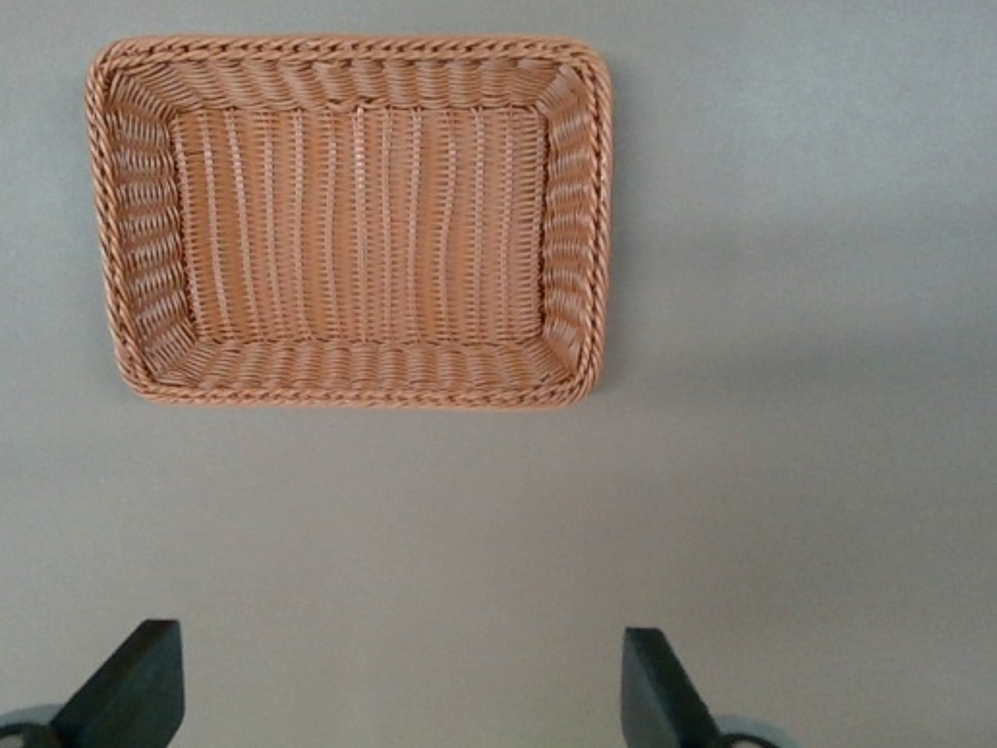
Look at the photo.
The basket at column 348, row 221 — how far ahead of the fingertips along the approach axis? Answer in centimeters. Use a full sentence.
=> The forward offset of the basket at column 348, row 221 from the gripper's fingertips along the gripper's axis is 40.8 centimeters.
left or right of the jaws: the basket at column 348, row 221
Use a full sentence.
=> The basket at column 348, row 221 lies to the gripper's left.
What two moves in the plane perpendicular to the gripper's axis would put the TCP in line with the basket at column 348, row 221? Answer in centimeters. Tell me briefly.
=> It's 6.6 centimeters to the left and 14.9 centimeters up.
